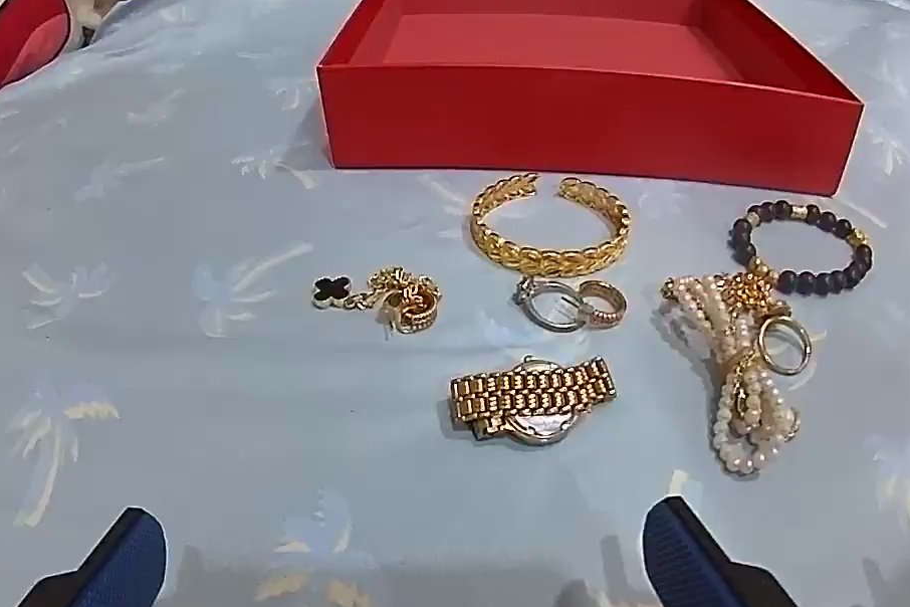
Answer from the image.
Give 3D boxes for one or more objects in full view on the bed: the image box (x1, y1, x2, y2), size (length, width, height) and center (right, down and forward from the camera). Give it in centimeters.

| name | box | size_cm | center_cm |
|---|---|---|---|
| pearl bracelet | [662, 273, 812, 475] | [6.9, 5.3, 1.6] | [9.6, 1.3, 17.3] |

